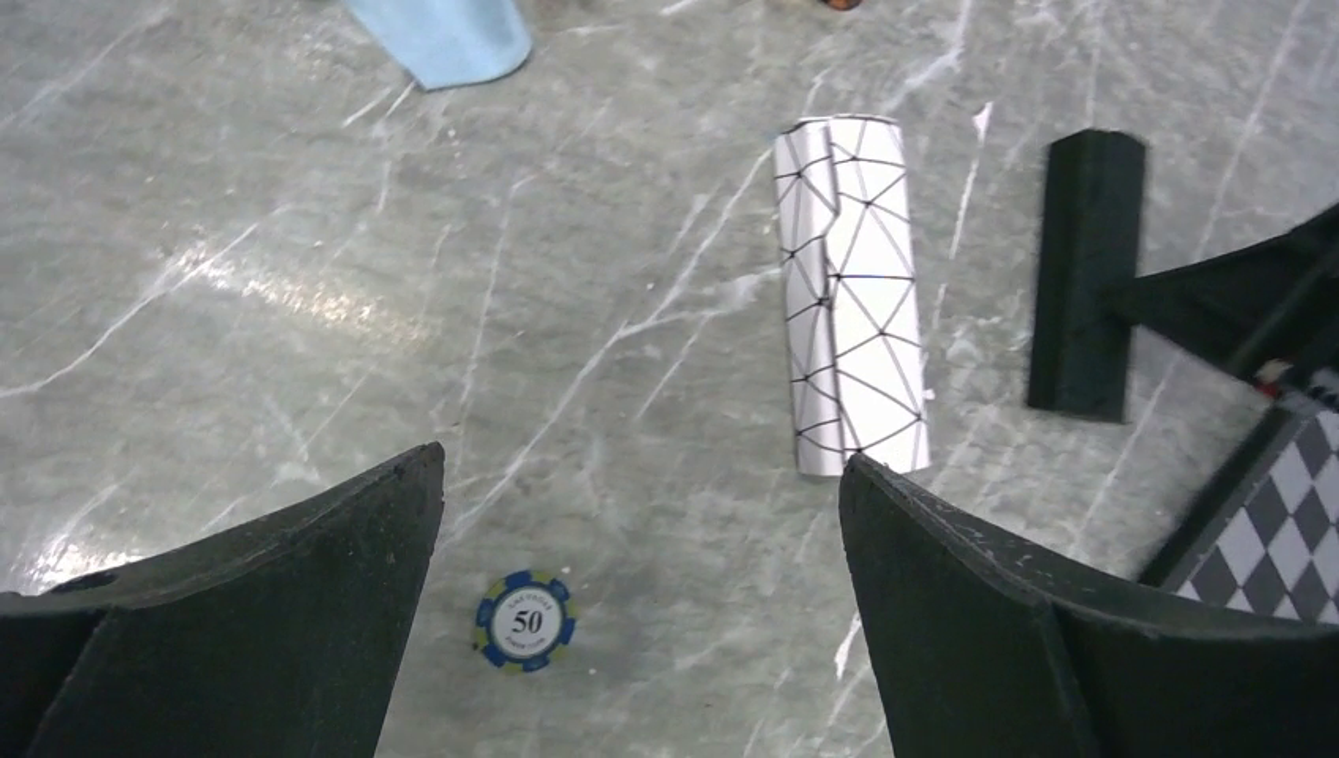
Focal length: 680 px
pixel of the blue-rimmed poker chip = 526,621
